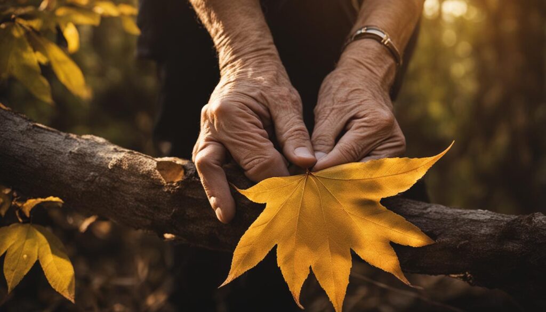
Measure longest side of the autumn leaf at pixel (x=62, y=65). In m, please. It's 0.109 m long.
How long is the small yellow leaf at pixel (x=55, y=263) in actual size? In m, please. 0.083 m, roughly.
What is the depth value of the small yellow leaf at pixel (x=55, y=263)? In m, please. The depth is 0.562 m.
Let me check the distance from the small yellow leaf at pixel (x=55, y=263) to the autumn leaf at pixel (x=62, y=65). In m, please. I get 0.265 m.
